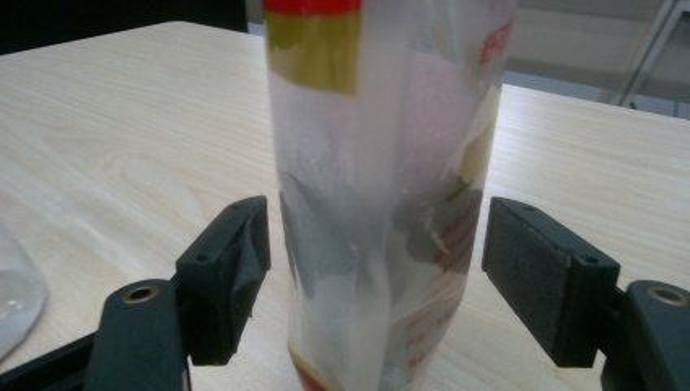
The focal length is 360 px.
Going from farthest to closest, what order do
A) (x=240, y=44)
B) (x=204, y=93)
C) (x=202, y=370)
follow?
(x=240, y=44)
(x=204, y=93)
(x=202, y=370)

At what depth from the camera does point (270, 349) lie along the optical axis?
152mm

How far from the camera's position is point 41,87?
1.270ft

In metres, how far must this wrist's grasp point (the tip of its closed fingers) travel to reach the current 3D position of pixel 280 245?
0.102

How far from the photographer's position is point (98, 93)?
0.374 metres

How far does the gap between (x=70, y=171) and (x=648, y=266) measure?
380mm

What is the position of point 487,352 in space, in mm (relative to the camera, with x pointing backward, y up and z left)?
(-153, -68, -62)

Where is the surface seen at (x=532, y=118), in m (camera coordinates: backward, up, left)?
(-0.340, 0.075, -0.182)

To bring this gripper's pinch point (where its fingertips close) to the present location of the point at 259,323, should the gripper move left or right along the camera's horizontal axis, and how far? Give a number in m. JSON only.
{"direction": "left", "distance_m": 0.048}

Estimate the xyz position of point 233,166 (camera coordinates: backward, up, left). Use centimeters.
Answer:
(-26.7, 2.2, 8.3)

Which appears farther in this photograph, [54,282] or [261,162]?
[261,162]

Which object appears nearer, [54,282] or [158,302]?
[158,302]

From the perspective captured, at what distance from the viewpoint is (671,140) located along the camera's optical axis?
308 mm

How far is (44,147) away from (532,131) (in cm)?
41.9

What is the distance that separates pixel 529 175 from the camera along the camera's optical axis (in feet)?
0.862

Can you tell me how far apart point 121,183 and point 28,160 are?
92mm

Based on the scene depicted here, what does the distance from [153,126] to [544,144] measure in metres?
0.344

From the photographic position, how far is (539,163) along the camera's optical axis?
0.903ft

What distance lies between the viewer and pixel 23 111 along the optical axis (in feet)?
1.113

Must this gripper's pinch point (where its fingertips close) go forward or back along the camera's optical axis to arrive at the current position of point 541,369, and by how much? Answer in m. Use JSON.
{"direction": "forward", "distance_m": 0.035}

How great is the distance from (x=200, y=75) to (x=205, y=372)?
0.369 meters

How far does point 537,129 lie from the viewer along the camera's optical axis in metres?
0.322

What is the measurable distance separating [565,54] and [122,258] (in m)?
1.141

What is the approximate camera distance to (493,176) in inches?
10.26

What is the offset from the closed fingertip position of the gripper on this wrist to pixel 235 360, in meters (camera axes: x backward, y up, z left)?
(-0.035, -0.063, 0.054)

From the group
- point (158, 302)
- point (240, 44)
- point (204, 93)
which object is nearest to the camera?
point (158, 302)
